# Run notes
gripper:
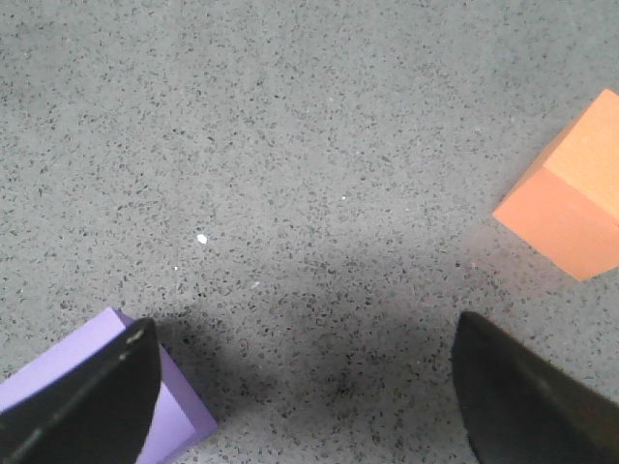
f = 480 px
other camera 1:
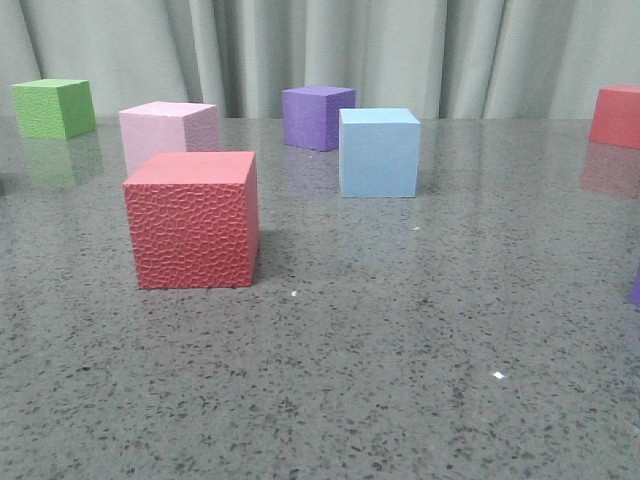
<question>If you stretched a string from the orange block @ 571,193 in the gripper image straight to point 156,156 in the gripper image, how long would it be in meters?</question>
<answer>Approx. 0.219 m.</answer>
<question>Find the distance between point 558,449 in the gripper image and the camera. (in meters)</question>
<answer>Approx. 0.073 m.</answer>
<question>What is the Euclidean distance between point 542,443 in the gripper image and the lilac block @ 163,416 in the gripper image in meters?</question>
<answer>Approx. 0.138 m.</answer>
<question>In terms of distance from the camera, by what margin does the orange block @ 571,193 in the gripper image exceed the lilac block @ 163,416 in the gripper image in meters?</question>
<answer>Approx. 0.044 m.</answer>
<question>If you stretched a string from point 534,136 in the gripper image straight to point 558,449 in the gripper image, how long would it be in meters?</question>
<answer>Approx. 0.262 m.</answer>
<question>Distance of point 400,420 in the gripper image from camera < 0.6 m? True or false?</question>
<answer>True.</answer>
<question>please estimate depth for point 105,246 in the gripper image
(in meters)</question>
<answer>Approx. 0.259 m.</answer>
